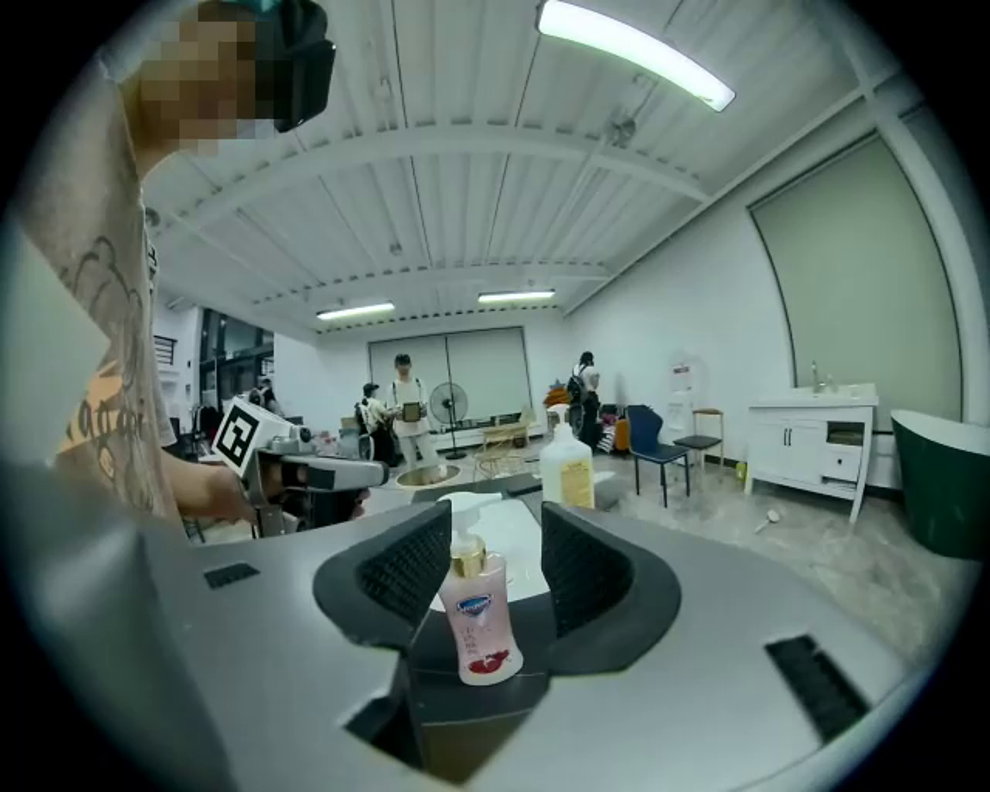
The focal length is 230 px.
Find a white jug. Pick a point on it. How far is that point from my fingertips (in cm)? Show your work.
Where the fingertips would meet: pixel (479, 500), depth ~ 10.7 cm
White jug: pixel (565, 471), depth ~ 43.4 cm
Ahead = object depth - fingertip depth = 43.4 - 10.7 = 32.7 cm
Right of the fingertips ~ 14.8 cm
Down from the fingertips ~ 10.6 cm
Distance = sqrt(ahead**2 + right**2 + down**2) = sqrt(32.7**2 + 14.8**2 + 10.6**2) = 37.4 cm
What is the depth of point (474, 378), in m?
5.11
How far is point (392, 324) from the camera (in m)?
4.80
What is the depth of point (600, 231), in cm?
247.9
